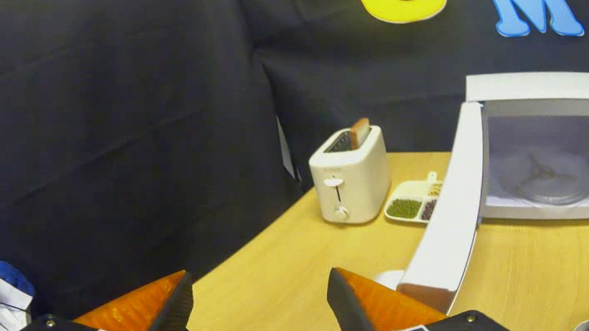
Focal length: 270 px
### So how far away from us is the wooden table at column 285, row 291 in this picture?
0.426 metres

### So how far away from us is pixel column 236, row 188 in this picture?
0.908 metres

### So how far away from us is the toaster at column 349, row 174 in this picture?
0.506 metres

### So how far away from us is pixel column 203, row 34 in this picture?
0.784 metres

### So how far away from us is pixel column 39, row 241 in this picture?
0.442 metres

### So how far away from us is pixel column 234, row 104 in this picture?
0.890 metres

